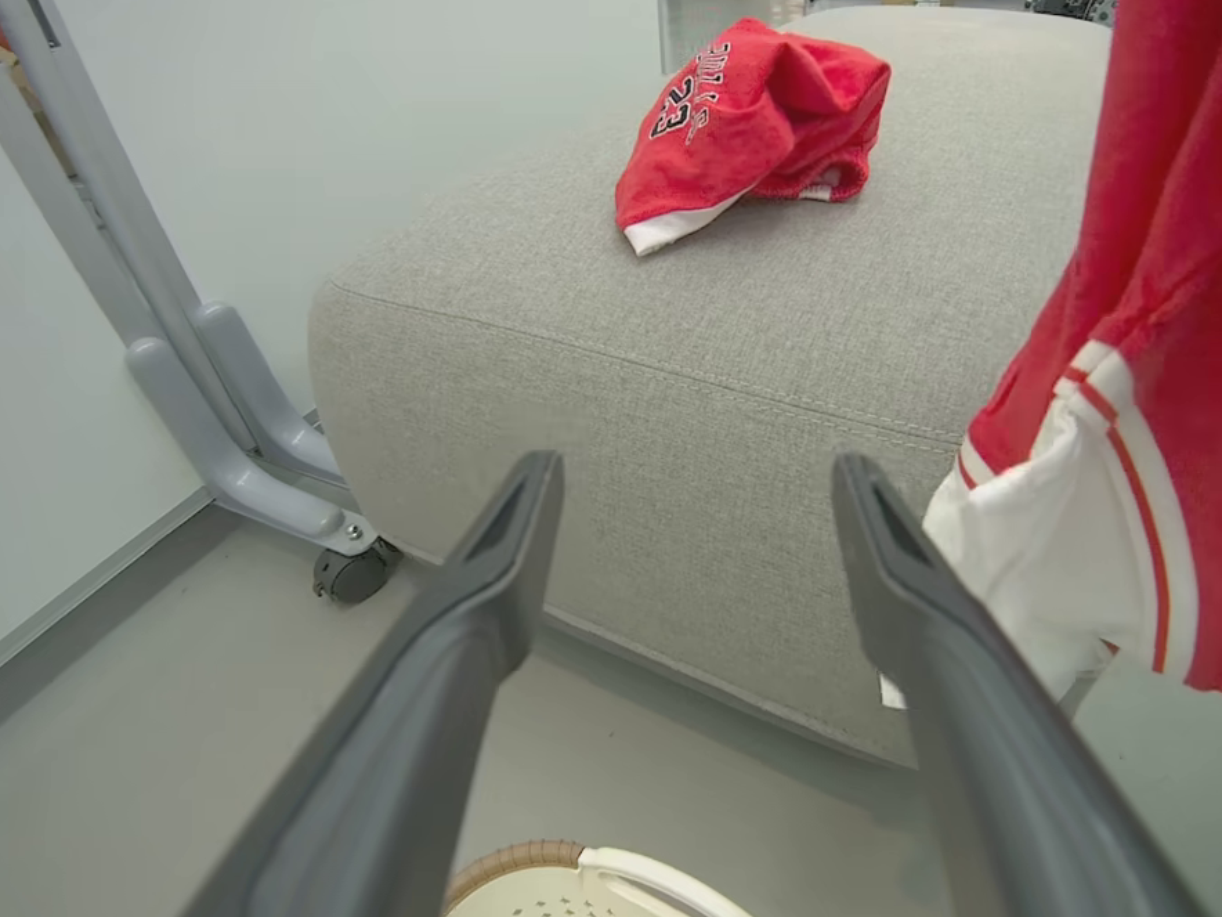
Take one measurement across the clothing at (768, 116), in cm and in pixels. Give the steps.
Real size: about 14.7 cm
Edges: (633, 152), (886, 85)
Size in pixels = sqrt((886 - 633)^2 + (152 - 85)^2) = 262 px
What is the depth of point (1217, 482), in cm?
19.6
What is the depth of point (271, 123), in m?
0.640
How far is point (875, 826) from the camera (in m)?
0.476
